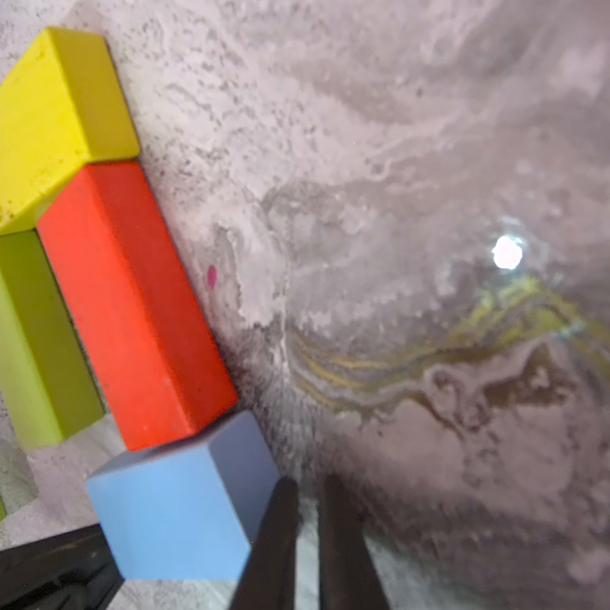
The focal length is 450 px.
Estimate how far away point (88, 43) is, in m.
0.104
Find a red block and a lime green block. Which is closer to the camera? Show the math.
Red block: at (103, 233), depth ≈ 9.9 cm
Lime green block: at (9, 283), depth ≈ 13.5 cm
Depths: 9.9 < 13.5
Closer to the camera: red block
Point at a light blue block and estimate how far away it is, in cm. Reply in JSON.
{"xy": [179, 499], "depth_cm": 10.3}
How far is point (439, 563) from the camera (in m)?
0.086
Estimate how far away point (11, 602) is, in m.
0.120
